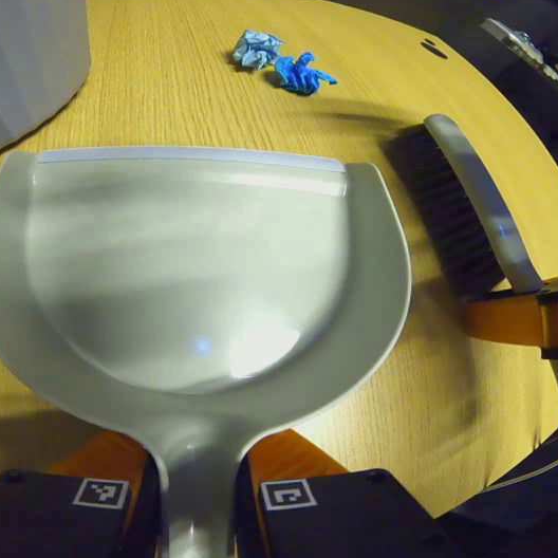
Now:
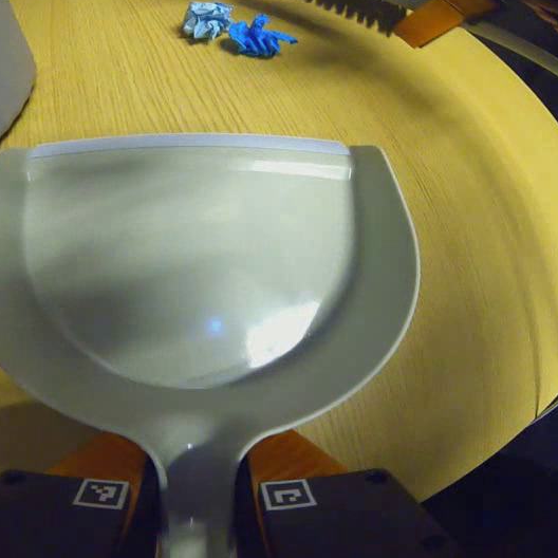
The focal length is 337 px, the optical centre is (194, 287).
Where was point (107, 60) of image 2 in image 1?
[157, 72]
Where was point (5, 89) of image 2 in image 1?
[61, 77]
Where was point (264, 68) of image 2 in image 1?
[301, 104]
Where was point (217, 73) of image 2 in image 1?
[256, 101]
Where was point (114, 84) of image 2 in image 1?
[160, 94]
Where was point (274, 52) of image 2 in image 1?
[313, 90]
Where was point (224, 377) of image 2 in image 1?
[221, 383]
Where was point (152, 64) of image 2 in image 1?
[199, 84]
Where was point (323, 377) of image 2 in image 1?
[314, 390]
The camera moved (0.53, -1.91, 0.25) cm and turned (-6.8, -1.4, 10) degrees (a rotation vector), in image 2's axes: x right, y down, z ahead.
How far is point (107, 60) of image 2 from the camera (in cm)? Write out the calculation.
Same point in image 1: (157, 72)
Lens distortion: too large to triangulate
Depth by eye ≈ 19.1 cm
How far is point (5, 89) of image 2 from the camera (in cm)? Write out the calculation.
Same point in image 1: (61, 77)
Lens distortion: too large to triangulate
Depth by eye ≈ 14.5 cm
